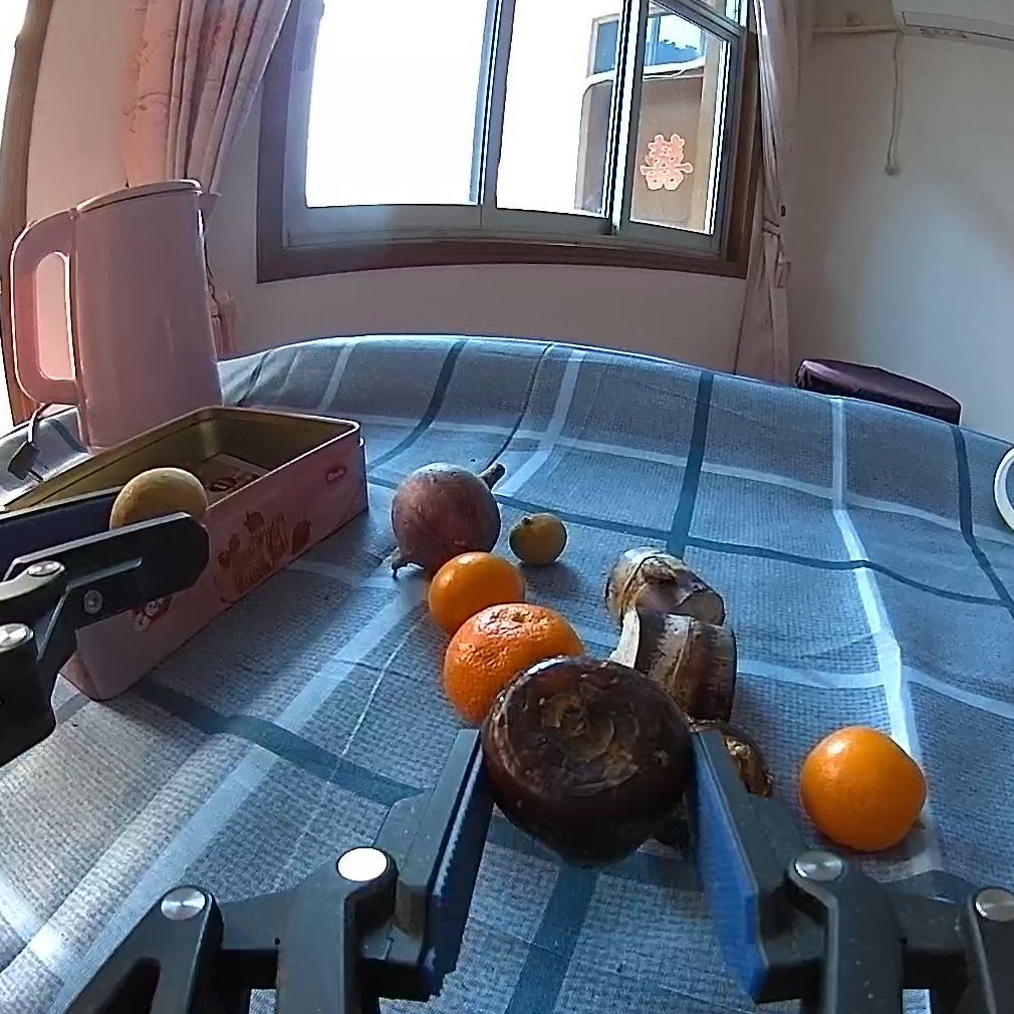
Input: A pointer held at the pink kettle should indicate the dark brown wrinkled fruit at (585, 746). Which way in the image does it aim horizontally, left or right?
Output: right
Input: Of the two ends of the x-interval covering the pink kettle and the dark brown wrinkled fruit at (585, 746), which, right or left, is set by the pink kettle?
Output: left
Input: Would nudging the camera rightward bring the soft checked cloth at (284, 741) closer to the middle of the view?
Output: no
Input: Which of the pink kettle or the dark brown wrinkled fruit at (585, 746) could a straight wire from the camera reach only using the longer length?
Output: the pink kettle
